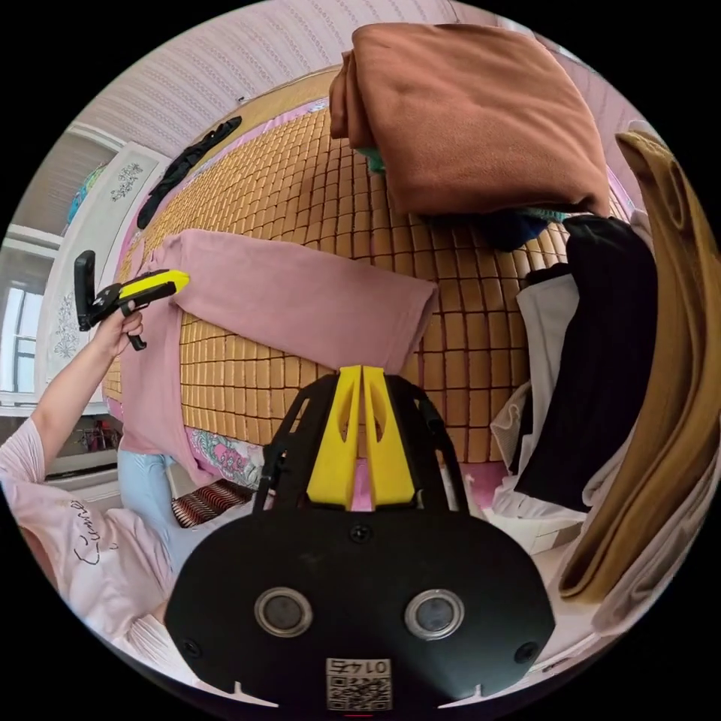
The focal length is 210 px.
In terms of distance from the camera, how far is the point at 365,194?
0.237 m

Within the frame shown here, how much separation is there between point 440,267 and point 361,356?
0.427 ft

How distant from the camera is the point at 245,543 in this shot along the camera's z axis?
39 millimetres

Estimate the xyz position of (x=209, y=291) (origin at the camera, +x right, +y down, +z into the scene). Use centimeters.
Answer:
(-27.0, -13.4, 30.1)

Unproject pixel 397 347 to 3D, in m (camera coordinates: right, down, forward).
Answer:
(0.037, -0.021, 0.214)

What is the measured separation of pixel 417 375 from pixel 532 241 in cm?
21.8

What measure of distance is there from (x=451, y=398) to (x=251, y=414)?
25.3 centimetres

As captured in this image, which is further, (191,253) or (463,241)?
(191,253)

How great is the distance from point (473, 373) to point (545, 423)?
8.5 cm

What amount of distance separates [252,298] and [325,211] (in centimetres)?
16.4

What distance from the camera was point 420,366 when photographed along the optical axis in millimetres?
208

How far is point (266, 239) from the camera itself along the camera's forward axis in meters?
0.273

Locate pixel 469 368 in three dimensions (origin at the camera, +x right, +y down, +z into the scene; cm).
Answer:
(10.6, 0.0, 19.4)

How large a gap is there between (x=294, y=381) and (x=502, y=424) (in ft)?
0.763

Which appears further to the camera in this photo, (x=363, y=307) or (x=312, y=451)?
(x=363, y=307)

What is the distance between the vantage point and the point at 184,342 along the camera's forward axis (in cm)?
32.7

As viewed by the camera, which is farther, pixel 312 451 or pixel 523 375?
pixel 523 375

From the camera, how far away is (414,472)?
0.064 metres

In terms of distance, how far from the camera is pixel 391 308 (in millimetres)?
217

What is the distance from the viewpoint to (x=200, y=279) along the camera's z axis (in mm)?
311

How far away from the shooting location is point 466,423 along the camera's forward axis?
19.1 centimetres

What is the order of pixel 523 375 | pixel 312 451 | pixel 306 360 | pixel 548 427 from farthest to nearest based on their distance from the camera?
1. pixel 306 360
2. pixel 523 375
3. pixel 548 427
4. pixel 312 451

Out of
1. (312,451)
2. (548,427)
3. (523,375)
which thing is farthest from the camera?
(523,375)
